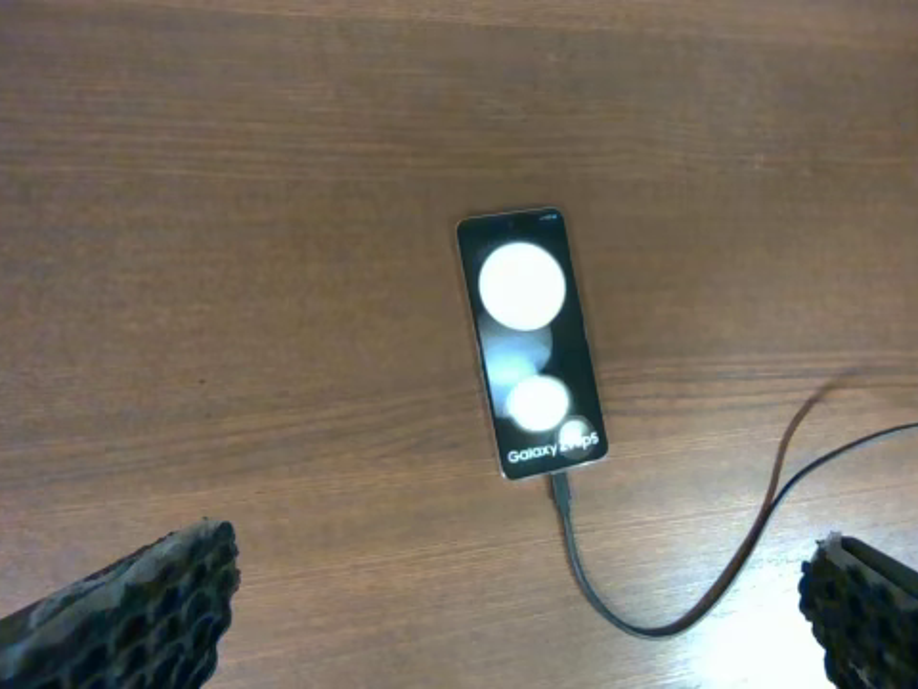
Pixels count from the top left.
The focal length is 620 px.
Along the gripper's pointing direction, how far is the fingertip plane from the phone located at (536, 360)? 27.9 centimetres
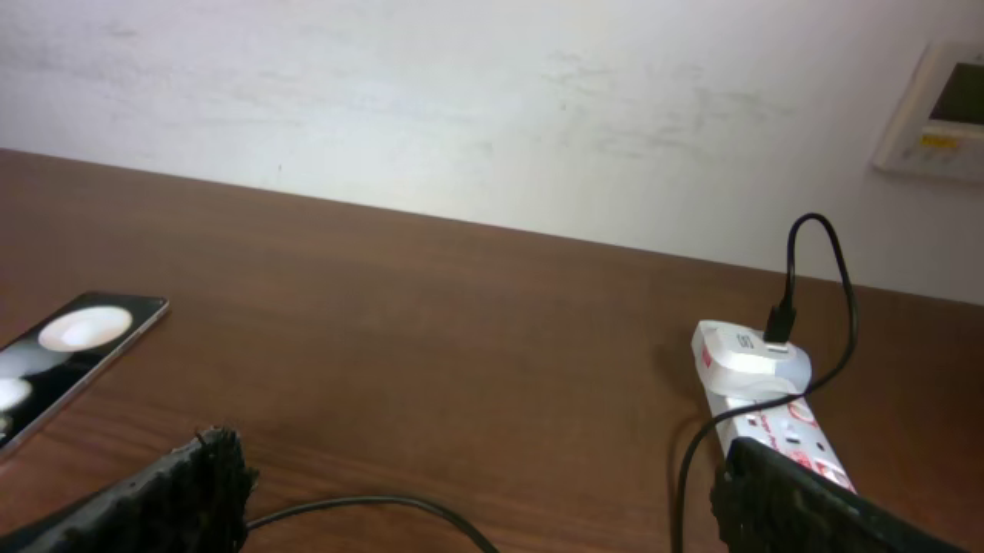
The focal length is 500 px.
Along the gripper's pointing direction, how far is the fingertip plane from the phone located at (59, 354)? 21.6 centimetres
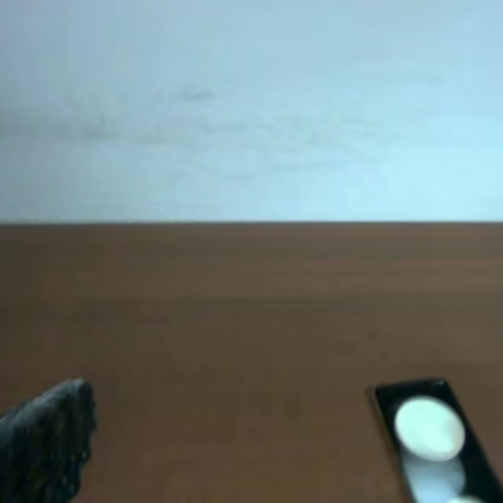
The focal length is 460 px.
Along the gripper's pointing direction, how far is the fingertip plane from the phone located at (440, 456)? 17.8 centimetres
